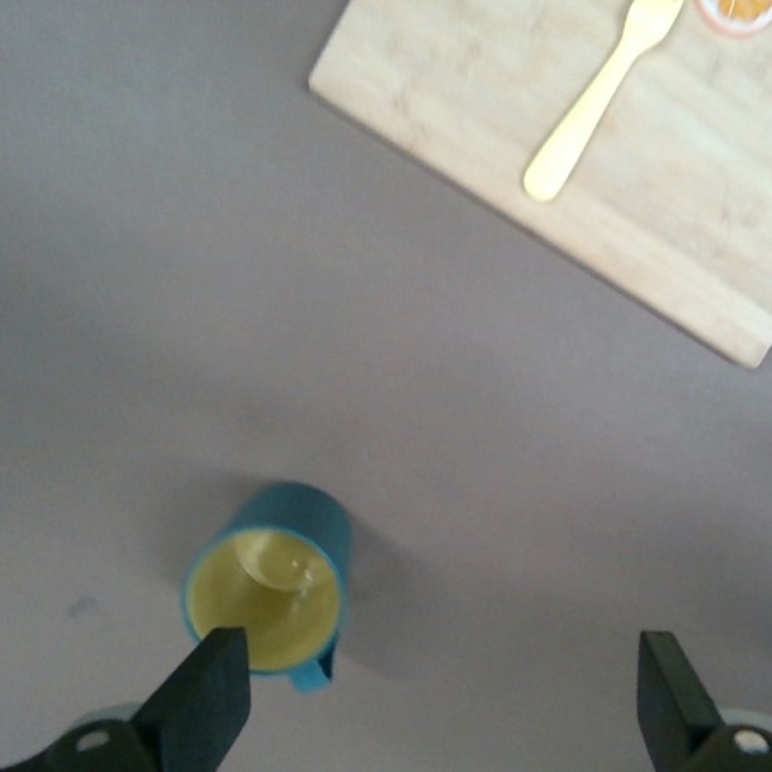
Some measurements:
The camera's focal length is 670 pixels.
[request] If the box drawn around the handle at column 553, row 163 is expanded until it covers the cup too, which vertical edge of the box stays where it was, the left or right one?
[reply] right
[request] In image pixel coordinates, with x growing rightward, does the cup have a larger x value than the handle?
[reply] no
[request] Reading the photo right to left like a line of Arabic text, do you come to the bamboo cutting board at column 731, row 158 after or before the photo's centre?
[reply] before
